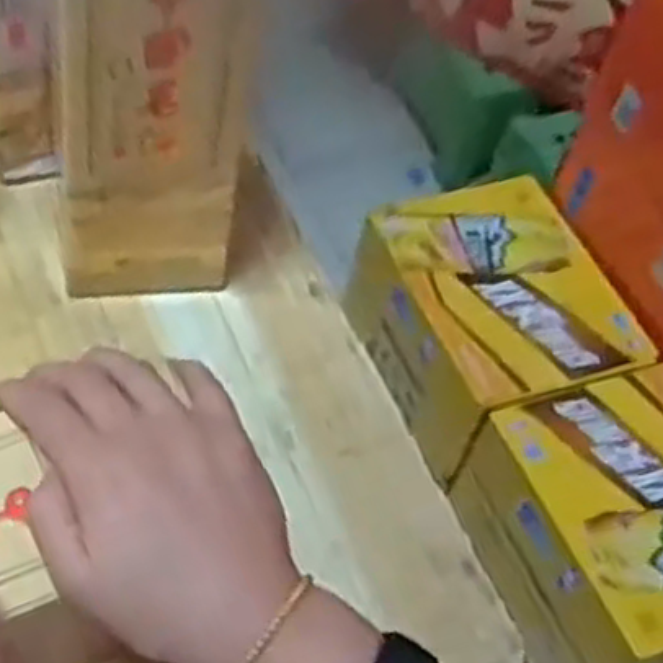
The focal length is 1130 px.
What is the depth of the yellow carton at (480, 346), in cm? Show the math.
Opposite edges: (365, 224), (657, 360)
True size ≈ 35.3 cm
Apparent size = √((657 - 365)² + (360 - 224)²) = 322 px
Distance = focal length · true size / apparent size = 1130 · 35.3 / 322 = 123.9 cm
